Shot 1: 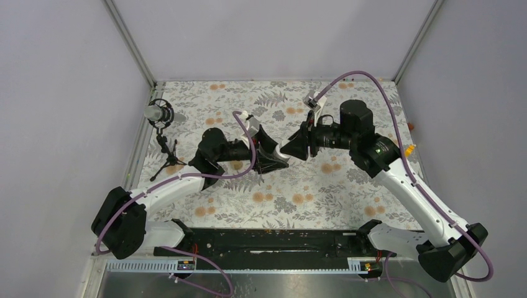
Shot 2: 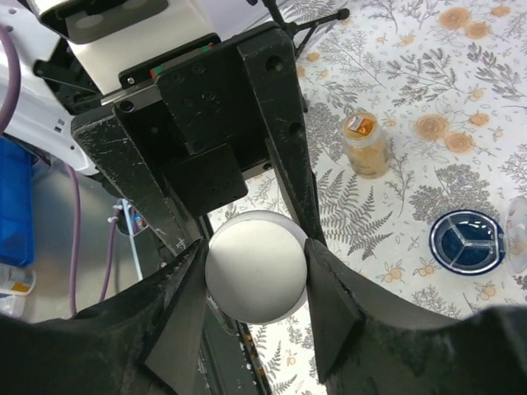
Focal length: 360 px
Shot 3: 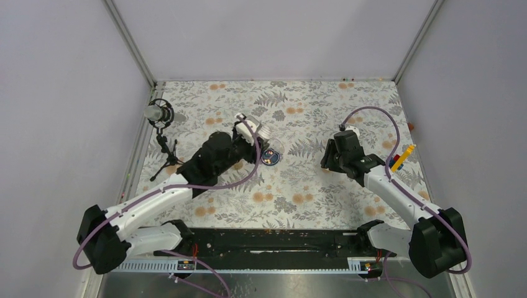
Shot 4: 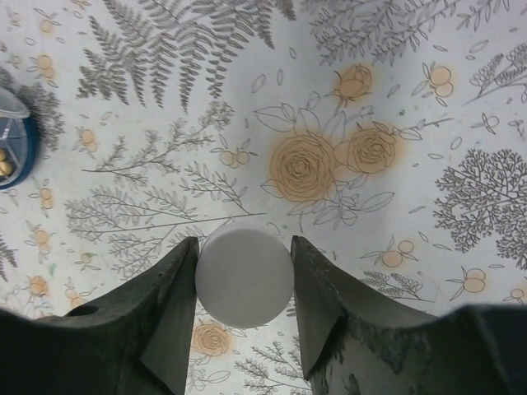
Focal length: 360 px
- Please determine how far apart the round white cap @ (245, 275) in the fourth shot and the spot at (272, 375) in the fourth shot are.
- About 15.6 centimetres.
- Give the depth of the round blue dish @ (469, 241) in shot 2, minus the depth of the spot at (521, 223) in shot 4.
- 19.1 centimetres.
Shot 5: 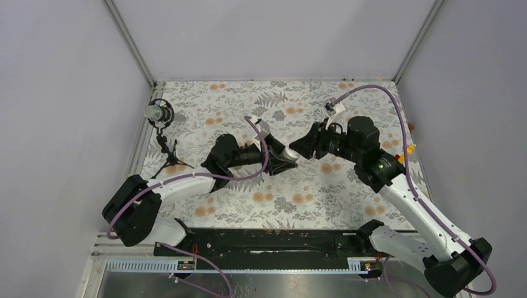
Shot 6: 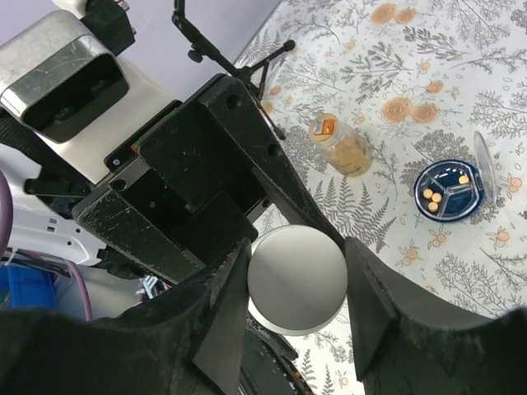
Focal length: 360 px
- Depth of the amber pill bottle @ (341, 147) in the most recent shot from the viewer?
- About 41.1 centimetres.
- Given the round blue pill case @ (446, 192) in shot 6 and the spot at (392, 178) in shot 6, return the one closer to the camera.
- The round blue pill case @ (446, 192) in shot 6.
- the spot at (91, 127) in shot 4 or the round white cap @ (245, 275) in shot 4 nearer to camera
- The round white cap @ (245, 275) in shot 4.
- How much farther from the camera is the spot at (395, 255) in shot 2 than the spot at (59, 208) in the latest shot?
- 11.6 centimetres.
